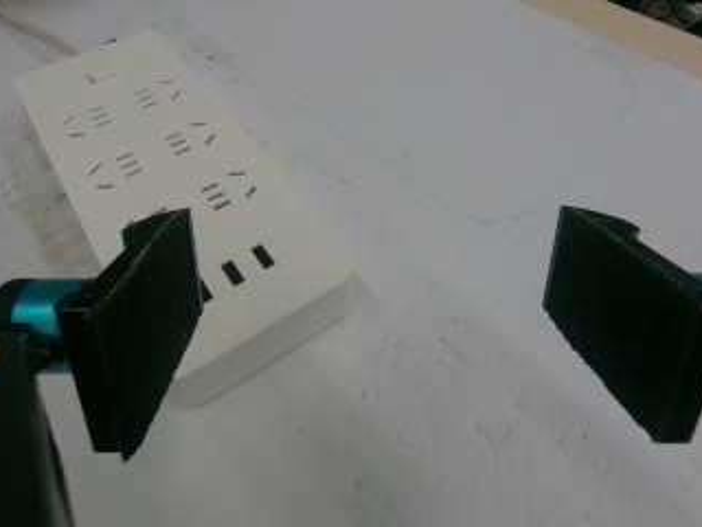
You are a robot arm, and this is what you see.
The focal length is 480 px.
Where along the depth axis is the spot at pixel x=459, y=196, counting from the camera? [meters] 0.252 meters.
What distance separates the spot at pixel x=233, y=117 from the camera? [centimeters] 28.5 centimeters.
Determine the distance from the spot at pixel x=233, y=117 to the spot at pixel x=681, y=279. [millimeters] 257 millimeters.
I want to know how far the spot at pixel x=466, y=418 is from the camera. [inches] 7.4 inches.
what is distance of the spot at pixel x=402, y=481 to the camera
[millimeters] 174 millimeters.
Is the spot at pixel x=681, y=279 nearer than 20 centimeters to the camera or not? Yes.
